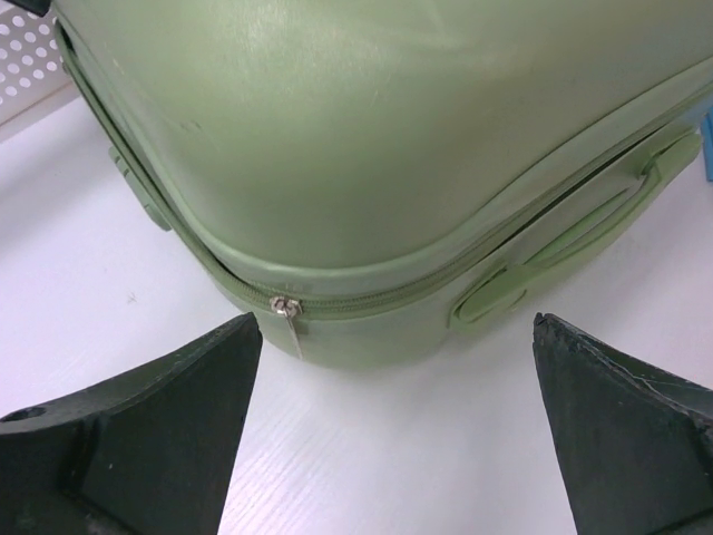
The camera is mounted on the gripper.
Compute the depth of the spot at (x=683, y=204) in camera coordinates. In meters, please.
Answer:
It's 0.366 m away.
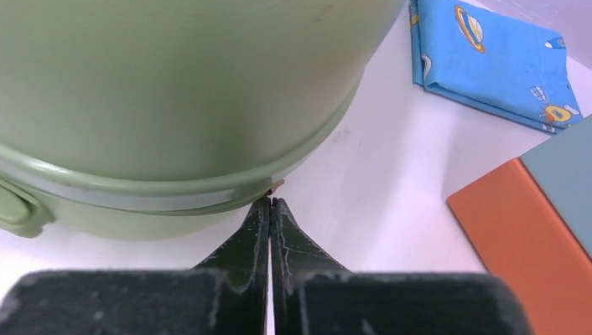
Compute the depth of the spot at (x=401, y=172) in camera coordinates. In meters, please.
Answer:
It's 0.305 m away.
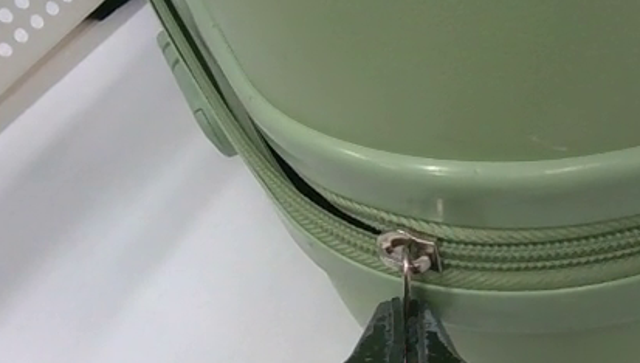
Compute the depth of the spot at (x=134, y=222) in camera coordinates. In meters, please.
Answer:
It's 0.364 m away.
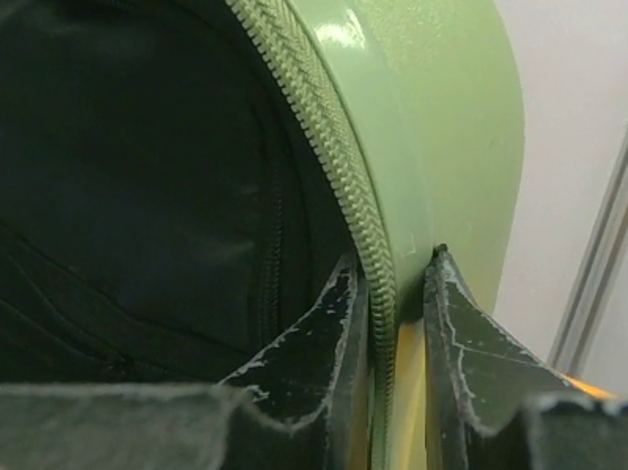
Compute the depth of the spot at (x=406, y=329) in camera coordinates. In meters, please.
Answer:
It's 0.128 m away.
